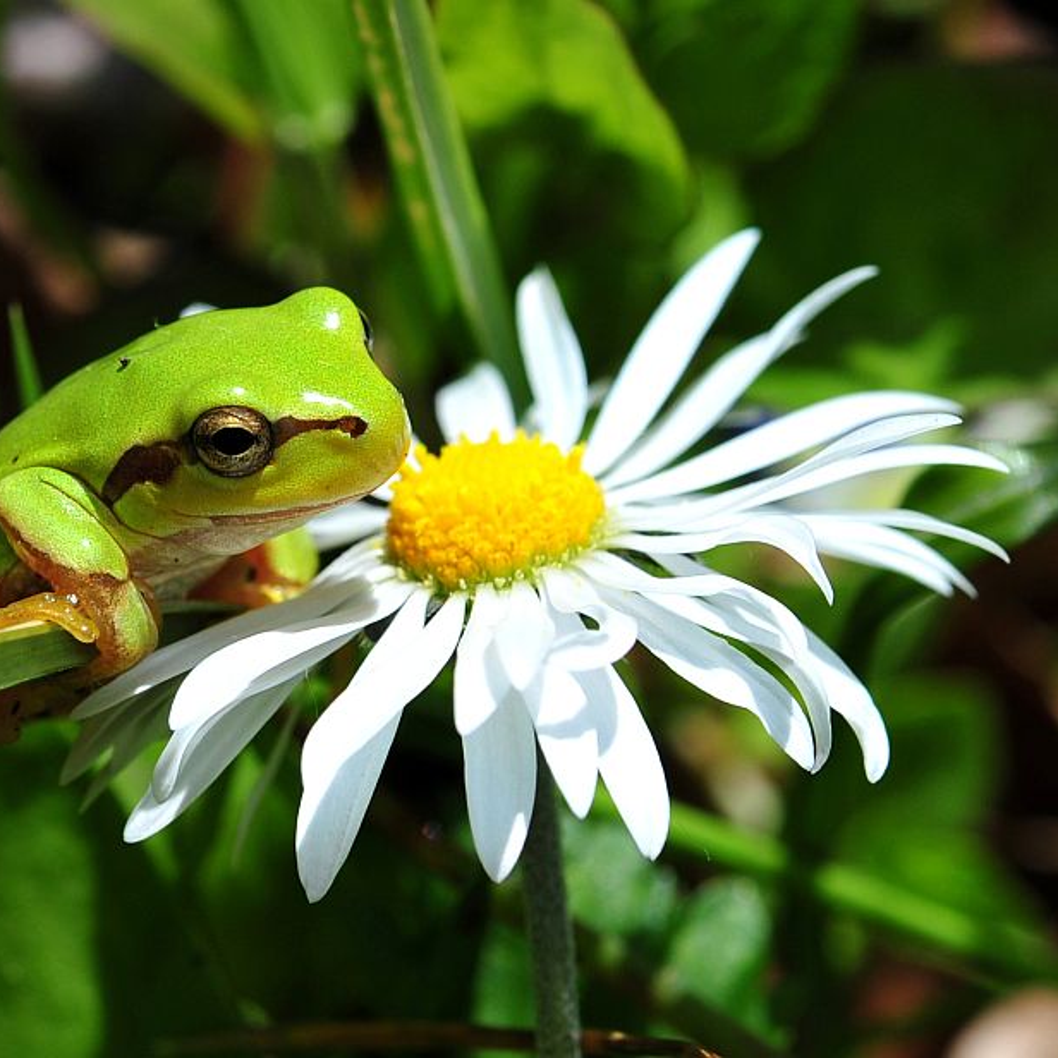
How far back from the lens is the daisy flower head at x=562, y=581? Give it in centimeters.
Roughly 12.2 centimeters.
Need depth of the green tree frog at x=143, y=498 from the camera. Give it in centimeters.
The camera is 12.0 centimeters from the green tree frog at x=143, y=498.
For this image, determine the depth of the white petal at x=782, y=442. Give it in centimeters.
13.3 centimeters or so.
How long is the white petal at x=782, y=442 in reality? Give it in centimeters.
1.9 centimeters end to end.
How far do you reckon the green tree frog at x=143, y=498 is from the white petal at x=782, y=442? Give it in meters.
About 0.035 meters, straight-line.
